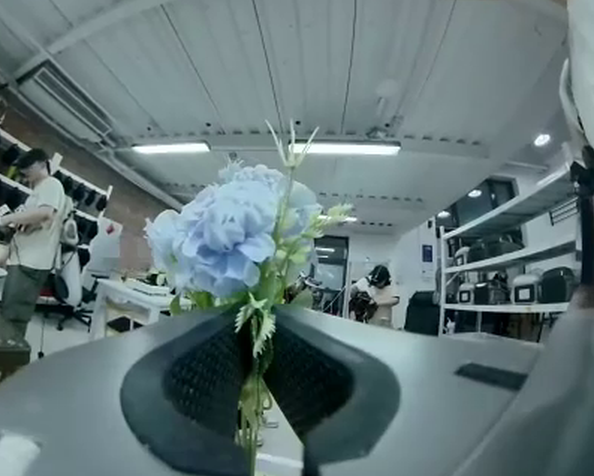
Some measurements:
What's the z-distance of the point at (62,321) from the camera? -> Looks like 69.4 in.
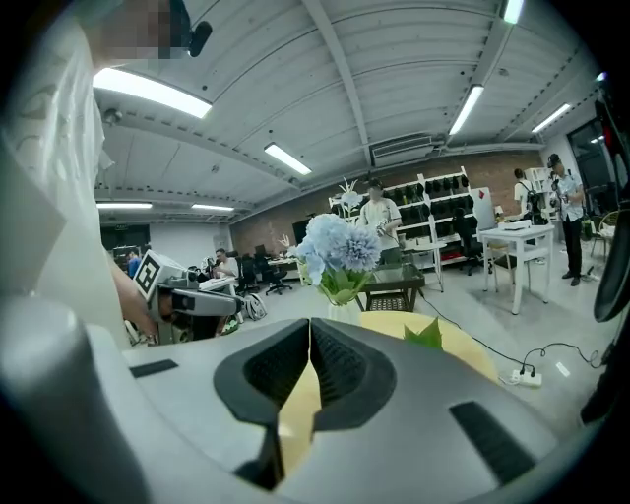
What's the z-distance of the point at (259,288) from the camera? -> Looks like 167.7 in.
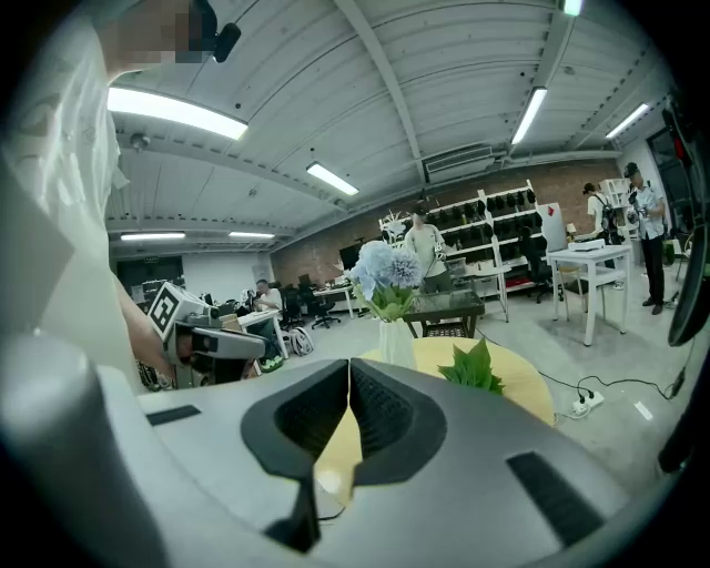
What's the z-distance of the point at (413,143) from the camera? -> Looks like 79.3 in.
